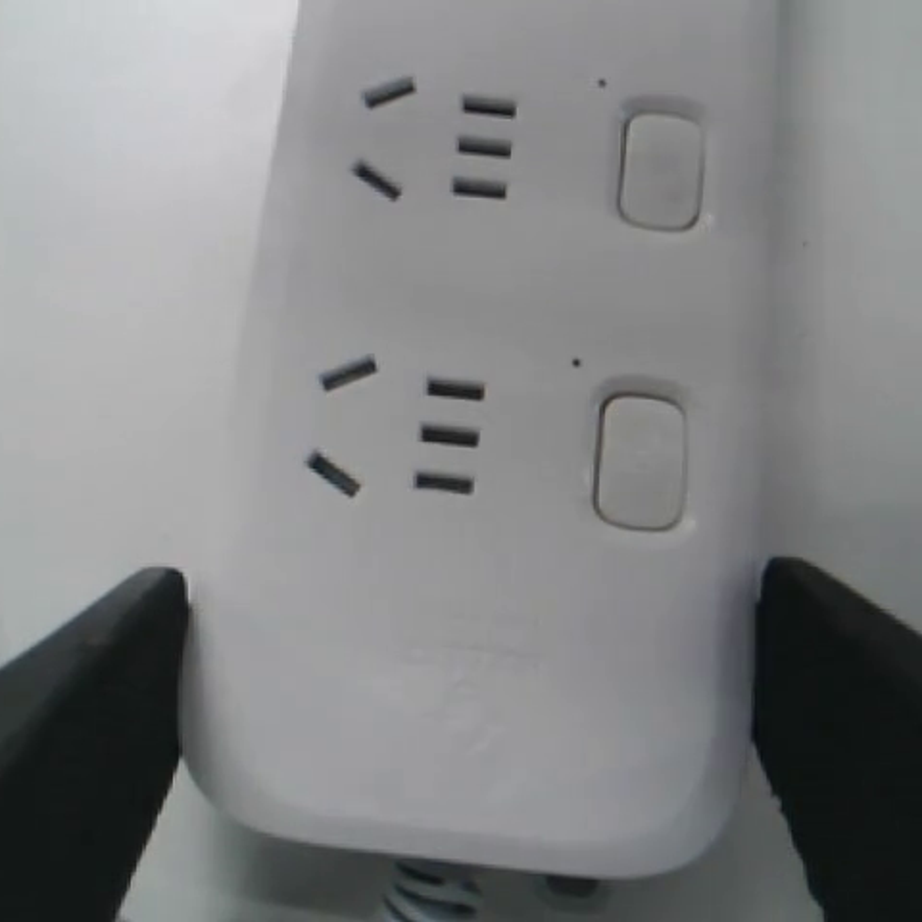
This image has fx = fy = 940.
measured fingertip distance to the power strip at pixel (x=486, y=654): 0.6 cm
